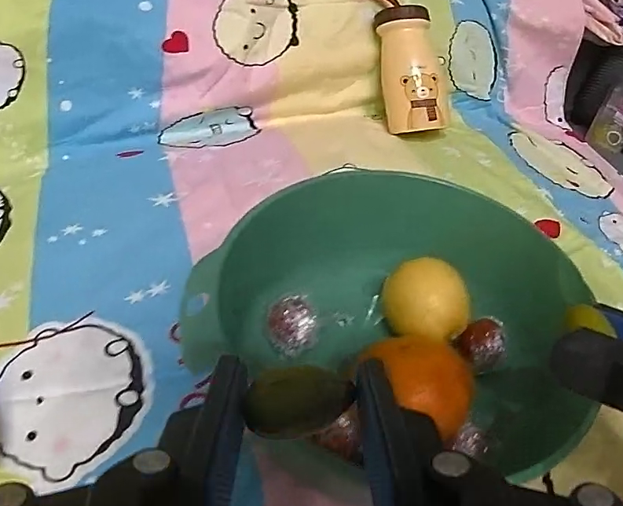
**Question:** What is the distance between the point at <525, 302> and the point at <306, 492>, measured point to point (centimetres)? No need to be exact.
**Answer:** Approximately 18 centimetres.

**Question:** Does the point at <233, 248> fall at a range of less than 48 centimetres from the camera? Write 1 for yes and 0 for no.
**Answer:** 1

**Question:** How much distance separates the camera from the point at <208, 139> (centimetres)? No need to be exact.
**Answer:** Depth: 48 centimetres.

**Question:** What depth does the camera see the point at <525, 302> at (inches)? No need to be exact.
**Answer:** Its depth is about 11 inches.

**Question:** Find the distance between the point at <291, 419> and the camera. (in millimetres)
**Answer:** It's roughly 106 millimetres from the lens.

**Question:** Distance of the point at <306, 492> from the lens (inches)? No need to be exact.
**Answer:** That's 9 inches.

